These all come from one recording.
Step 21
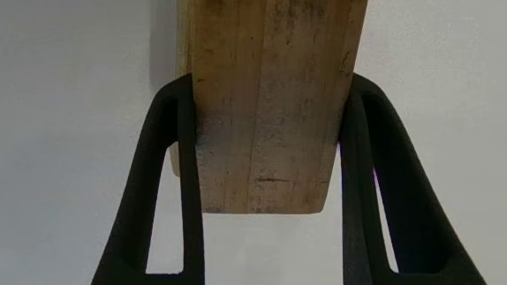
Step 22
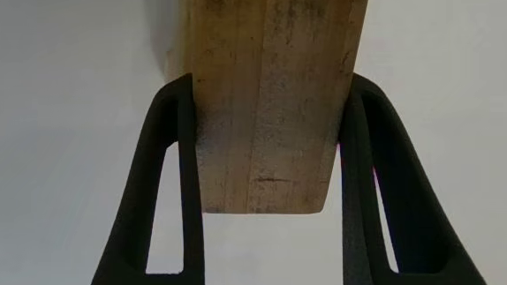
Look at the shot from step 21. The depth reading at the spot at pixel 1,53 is 15.7 cm.
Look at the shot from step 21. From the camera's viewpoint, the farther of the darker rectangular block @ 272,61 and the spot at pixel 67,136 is the spot at pixel 67,136.
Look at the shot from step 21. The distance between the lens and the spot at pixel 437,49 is 18.1 cm.
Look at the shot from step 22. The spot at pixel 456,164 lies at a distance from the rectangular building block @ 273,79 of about 13.7 cm.
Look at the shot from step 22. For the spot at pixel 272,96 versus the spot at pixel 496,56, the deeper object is the spot at pixel 496,56.
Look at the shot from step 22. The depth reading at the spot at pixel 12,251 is 20.8 cm.
